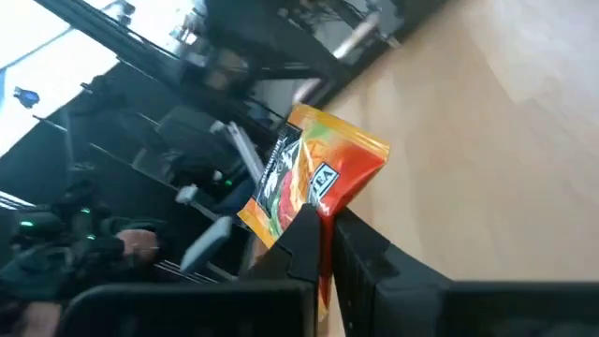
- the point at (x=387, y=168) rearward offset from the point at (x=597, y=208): 16.0 cm.
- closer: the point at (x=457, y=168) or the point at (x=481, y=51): The point at (x=457, y=168).
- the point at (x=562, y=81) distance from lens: 20.4 cm.
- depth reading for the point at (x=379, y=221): 28.3 cm.
